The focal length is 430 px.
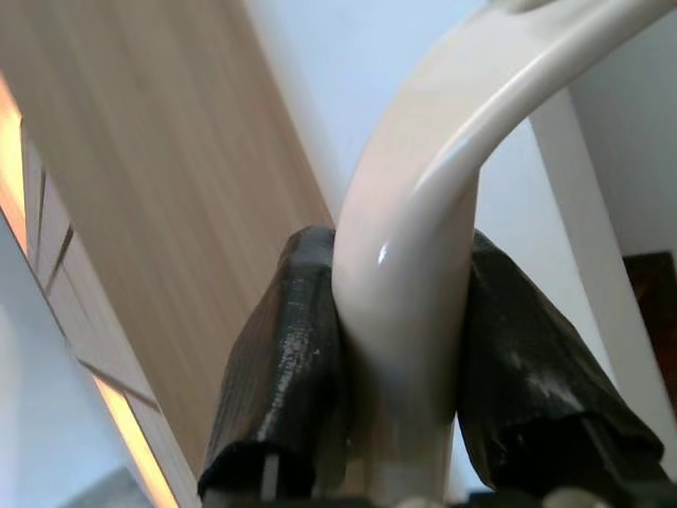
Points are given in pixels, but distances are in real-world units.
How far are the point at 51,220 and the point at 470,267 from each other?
3.256ft

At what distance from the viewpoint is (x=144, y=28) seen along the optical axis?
2.598 feet

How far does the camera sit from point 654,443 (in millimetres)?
63

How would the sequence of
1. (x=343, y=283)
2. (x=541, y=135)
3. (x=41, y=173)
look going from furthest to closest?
(x=41, y=173) > (x=541, y=135) > (x=343, y=283)

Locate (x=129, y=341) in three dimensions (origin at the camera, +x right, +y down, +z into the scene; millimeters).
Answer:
(-343, 156, 698)

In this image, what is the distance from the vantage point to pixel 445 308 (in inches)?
2.37

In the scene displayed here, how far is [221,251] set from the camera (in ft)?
2.603

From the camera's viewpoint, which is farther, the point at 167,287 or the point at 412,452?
the point at 167,287

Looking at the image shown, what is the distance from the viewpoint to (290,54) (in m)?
0.861

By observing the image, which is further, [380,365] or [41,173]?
[41,173]

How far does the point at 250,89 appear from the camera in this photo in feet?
2.896

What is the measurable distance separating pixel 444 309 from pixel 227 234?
778 mm

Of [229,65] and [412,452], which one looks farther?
[229,65]

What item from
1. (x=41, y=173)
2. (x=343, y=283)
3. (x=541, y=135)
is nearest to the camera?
(x=343, y=283)

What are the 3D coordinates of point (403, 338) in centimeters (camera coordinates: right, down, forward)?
(0.9, 1.3, 6.0)

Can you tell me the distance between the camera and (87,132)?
0.738 meters

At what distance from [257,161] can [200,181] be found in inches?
4.91

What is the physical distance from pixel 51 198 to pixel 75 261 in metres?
0.128

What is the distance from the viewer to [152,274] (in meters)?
0.739

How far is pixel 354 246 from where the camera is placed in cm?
6.0

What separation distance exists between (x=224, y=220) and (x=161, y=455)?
1.682 feet

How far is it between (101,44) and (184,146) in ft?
0.730

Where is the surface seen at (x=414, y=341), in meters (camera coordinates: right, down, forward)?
(0.011, 0.013, 0.061)
